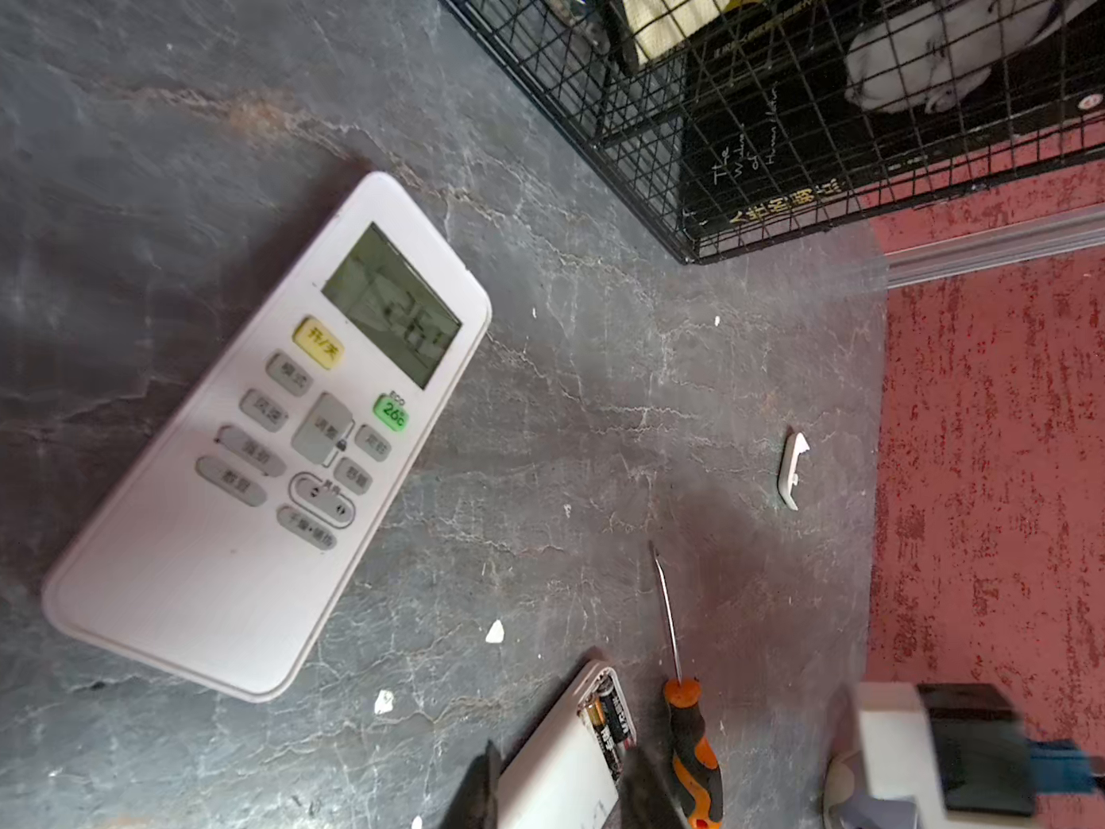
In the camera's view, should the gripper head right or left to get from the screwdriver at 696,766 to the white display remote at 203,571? left
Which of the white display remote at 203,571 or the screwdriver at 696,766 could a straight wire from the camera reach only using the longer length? the screwdriver
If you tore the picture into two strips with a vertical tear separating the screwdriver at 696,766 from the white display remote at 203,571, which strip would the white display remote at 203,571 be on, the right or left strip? left
